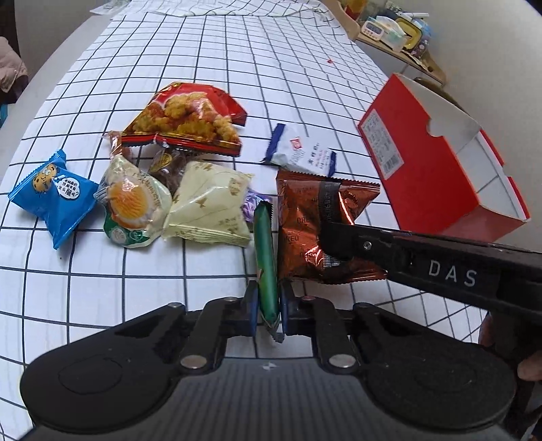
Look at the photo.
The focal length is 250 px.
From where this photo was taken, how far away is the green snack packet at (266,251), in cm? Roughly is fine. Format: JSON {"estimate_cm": 15}
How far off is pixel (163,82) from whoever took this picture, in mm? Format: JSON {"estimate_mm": 274}
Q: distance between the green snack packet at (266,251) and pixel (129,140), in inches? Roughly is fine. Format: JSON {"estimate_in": 6}
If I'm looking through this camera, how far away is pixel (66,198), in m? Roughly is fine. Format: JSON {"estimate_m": 0.14}
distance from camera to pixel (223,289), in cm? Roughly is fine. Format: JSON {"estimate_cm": 18}
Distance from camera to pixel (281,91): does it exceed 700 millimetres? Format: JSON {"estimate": false}
